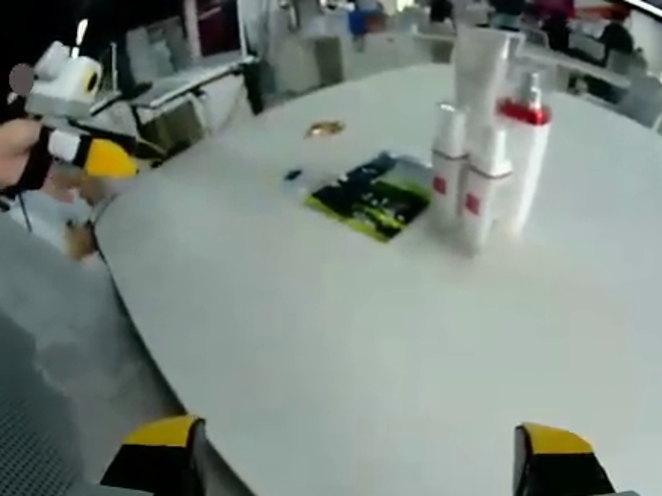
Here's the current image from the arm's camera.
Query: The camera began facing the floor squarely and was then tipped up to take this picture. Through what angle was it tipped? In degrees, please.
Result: Approximately 49°.
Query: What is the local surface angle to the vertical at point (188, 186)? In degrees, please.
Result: Approximately 90°.
